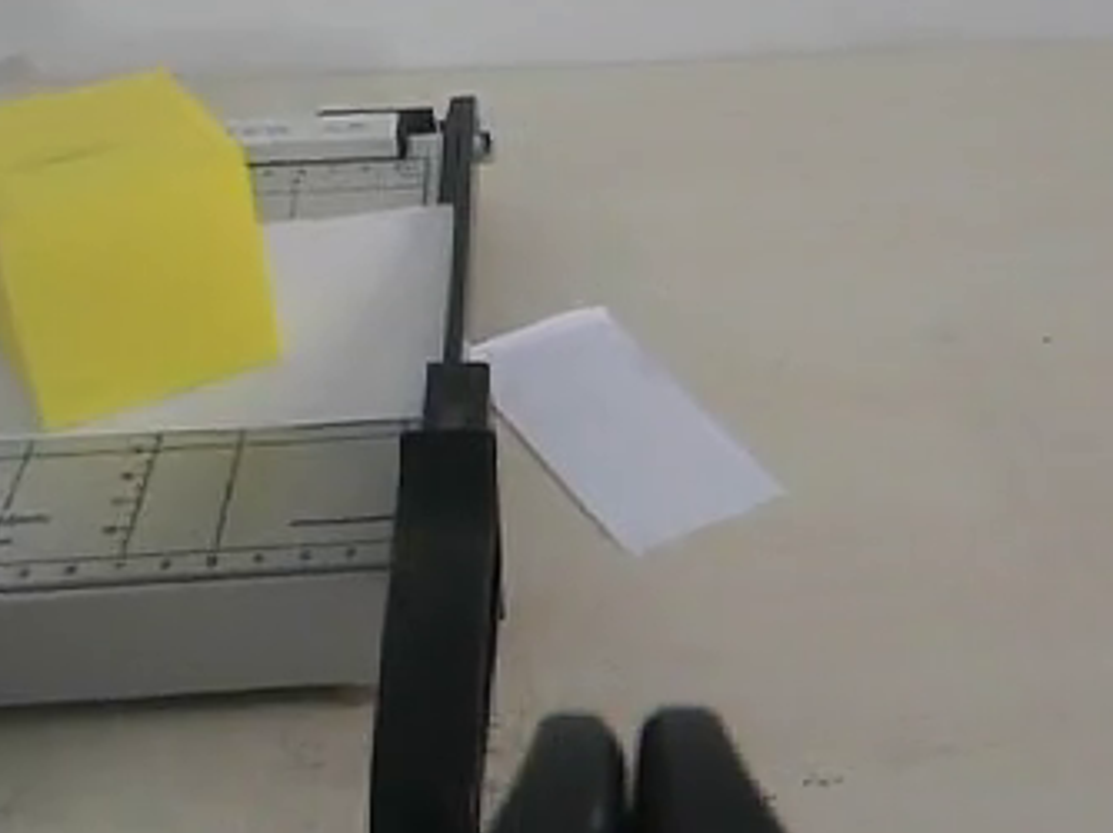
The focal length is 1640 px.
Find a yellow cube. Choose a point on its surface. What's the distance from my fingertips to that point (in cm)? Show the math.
Where the fingertips would meet: pixel (629, 826), depth: about 12.0 cm
Yellow cube: pixel (104, 211), depth: about 38.5 cm
Ahead = object depth - fingertip depth = 38.5 - 12.0 = 26.5 cm
Right of the fingertips: about -12.4 cm
Down from the fingertips: about -7.4 cm
Total distance = sqrt(ahead^2 + right^2 + down^2) = sqrt(26.5^2 + (-12.4)^2 + (-7.4)^2) = 30.2 cm
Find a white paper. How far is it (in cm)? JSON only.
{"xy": [601, 411], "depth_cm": 47.1}
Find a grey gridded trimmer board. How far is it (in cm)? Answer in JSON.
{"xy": [188, 561], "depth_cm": 36.2}
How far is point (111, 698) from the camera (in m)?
0.38
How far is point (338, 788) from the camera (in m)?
0.36
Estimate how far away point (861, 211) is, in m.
0.56
